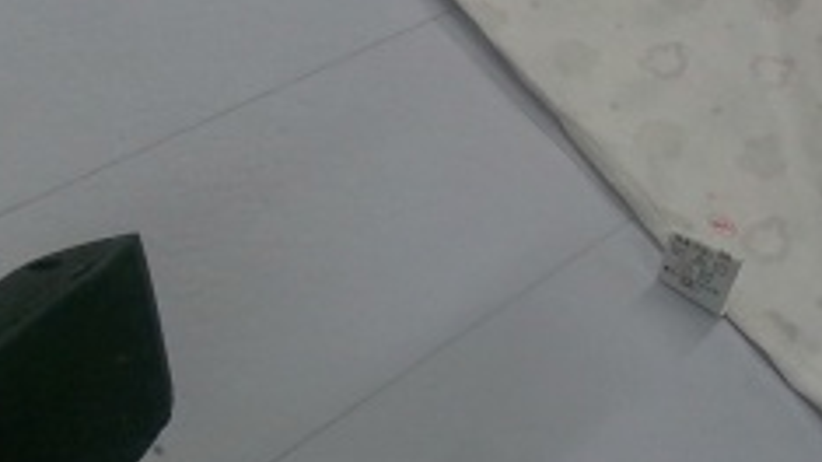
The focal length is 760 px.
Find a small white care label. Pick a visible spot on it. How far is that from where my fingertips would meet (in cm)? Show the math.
Where the fingertips would meet: at (512, 299), depth ≈ 10.8 cm
Small white care label: at (697, 271), depth ≈ 19.7 cm
Ahead = object depth - fingertip depth = 19.7 - 10.8 = 8.9 cm
Right of the fingertips ≈ 5.2 cm
Down from the fingertips ≈ -1.1 cm
Distance = sqrt(ahead^2 + right^2 + down^2) = sqrt(8.9^2 + 5.2^2 + (-1.1)^2) = 10.4 cm
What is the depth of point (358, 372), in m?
0.184
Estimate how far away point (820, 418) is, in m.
0.198
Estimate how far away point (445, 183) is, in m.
0.213
